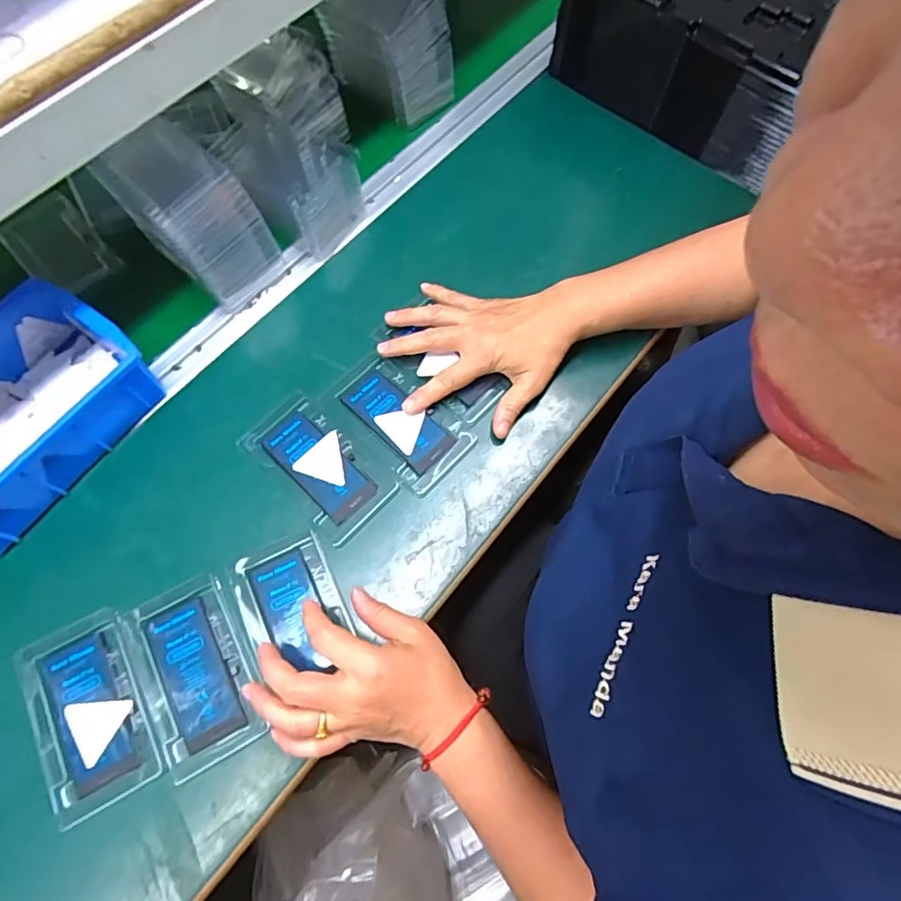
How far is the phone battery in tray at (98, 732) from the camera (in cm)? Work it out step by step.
Opposite edges: (57, 631), (110, 805)
Real size: about 13.0 cm
Apparent size = sqrt((110 - 57)^2 + (805 - 631)^2) = 182 px
Focal length: about 530 px
Distance = focal length * real size / apparent size = 530 * 13.0 / 182 = 37.9 cm
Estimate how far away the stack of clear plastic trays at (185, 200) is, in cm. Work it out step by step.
Opposite edges: (127, 135), (263, 289)
Real size: about 18.0 cm
Apparent size = sqrt((263 - 127)^2 + (289 - 135)^2) = 205 px
Distance = focal length * real size / apparent size = 530 * 18.0 / 205 = 46.5 cm
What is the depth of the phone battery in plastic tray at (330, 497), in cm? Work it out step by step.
Opposite edges: (274, 412), (371, 519)
Real size: about 12.2 cm
Apparent size = sqrt((371 - 274)^2 + (519 - 412)^2) = 144 px
Distance = focal length * real size / apparent size = 530 * 12.2 / 144 = 44.9 cm
